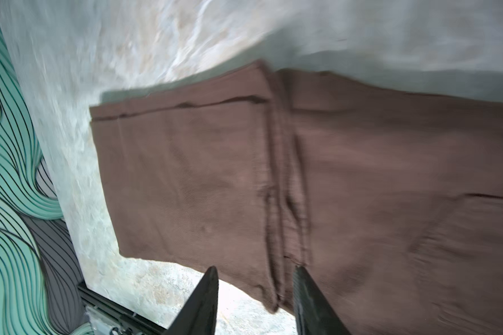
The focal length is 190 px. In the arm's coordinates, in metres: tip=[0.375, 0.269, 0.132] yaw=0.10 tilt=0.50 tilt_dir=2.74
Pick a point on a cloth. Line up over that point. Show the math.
Cloth: at (262, 172)
Spot straight below the gripper: (298, 198)
Offset right in the image ≈ -0.035 m
Offset up in the image ≈ 0.023 m
Image right, in the arm's axes = (cos(yaw), sin(yaw)) = (cos(0.10), sin(0.10)) = (0.995, 0.100)
Image up, in the arm's axes = (-sin(yaw), cos(yaw)) = (-0.100, 0.995)
Move = offset right * image right + offset up * image up = -0.035 * (0.995, 0.100) + 0.023 * (-0.100, 0.995) = (-0.037, 0.019) m
New position = tip + move = (0.375, 0.269) + (-0.037, 0.019) = (0.338, 0.288) m
Distance to move = sqrt((-0.037)^2 + 0.019^2) = 0.042 m
Lined up to begin with (within 0.02 m)? 0.042 >= 0.02, so no
